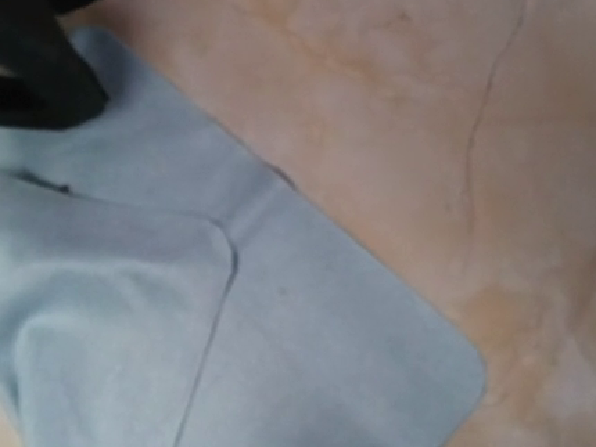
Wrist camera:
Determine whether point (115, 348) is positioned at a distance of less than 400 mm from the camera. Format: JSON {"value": true}
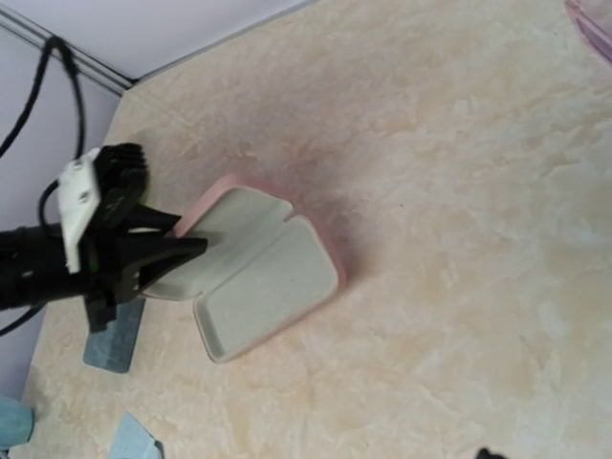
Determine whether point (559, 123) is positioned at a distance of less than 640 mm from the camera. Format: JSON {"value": true}
